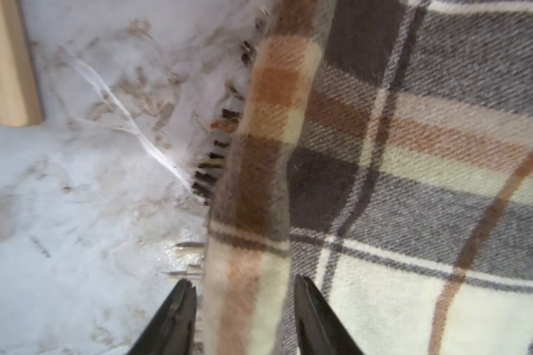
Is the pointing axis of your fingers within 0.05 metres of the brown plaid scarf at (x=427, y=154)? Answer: no
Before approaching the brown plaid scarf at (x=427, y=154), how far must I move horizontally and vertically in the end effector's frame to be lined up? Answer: 96 millimetres right / 31 millimetres up
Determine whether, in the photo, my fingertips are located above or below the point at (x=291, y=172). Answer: below
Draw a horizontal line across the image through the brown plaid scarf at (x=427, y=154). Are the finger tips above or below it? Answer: below
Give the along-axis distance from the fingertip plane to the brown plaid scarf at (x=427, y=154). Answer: 51 millimetres
